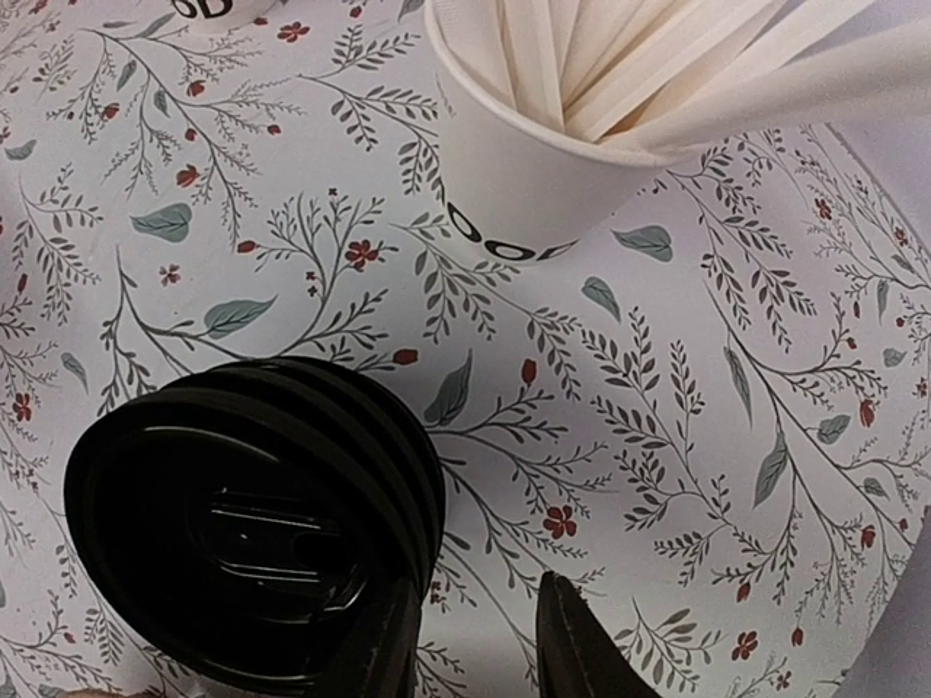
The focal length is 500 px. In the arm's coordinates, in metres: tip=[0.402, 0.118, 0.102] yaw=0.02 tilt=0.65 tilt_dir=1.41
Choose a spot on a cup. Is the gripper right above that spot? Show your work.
Cup: pixel (528, 188)
Spot straight below the gripper: (440, 527)
Offset right in the picture ≈ 0.019 m
Offset up in the picture ≈ 0.100 m
Picture right, in the arm's axes = (cos(yaw), sin(yaw)) = (cos(0.02), sin(0.02)) = (1.000, 0.020)
Picture up, in the arm's axes = (-sin(yaw), cos(yaw)) = (-0.020, 1.000)
Move = offset right * picture right + offset up * picture up = 0.019 * (1.000, 0.020) + 0.100 * (-0.020, 1.000) = (0.017, 0.100) m
Target = tip + move = (0.402, 0.118) + (0.017, 0.100) = (0.419, 0.218) m
Distance to move = sqrt(0.017^2 + 0.100^2) = 0.101 m
Lined up (within 0.02 m)? 0.101 >= 0.02, so no
